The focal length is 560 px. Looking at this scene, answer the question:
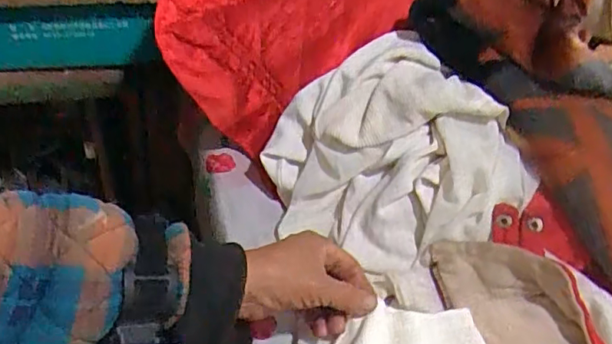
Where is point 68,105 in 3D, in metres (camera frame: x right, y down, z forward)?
(-0.372, -0.104, 0.880)

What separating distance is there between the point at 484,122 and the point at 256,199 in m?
0.25

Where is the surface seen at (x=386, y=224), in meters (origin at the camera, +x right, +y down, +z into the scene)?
(0.077, 0.050, 0.537)

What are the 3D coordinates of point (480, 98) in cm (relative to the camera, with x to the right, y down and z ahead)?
(16.0, -6.7, 51.9)

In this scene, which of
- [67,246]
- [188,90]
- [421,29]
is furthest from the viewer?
[188,90]

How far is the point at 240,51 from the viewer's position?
61.8 cm

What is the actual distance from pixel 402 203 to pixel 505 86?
0.15m

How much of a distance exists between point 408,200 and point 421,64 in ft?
0.48

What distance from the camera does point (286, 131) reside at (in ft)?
1.99

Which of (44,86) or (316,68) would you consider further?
(44,86)

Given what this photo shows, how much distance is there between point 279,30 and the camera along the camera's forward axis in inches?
24.03

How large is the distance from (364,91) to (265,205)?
164 millimetres

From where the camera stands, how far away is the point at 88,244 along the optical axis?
338 mm

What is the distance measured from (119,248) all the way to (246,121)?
0.32m

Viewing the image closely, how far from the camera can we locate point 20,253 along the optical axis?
319mm

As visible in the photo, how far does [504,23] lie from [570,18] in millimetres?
67

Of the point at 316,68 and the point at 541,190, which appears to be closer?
the point at 541,190

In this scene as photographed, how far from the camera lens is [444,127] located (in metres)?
0.53

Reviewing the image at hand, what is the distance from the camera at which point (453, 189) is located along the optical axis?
0.50 meters

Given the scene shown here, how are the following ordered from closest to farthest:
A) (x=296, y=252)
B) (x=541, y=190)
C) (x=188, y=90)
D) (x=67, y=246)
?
(x=67, y=246)
(x=296, y=252)
(x=541, y=190)
(x=188, y=90)

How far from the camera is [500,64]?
551 mm

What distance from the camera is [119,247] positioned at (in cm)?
34.9

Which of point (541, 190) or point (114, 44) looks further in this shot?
point (114, 44)
